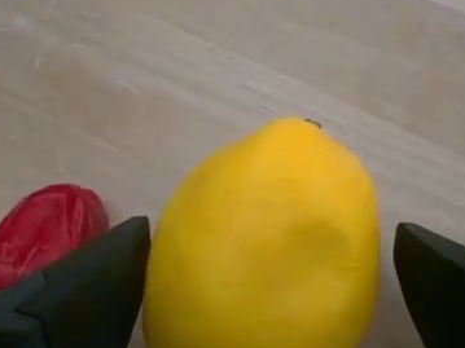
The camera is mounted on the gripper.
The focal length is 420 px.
<question>What is the distance between the camera and the yellow lemon at x=262, y=251 (inches)? Answer in JSON.</question>
<answer>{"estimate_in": 3}</answer>
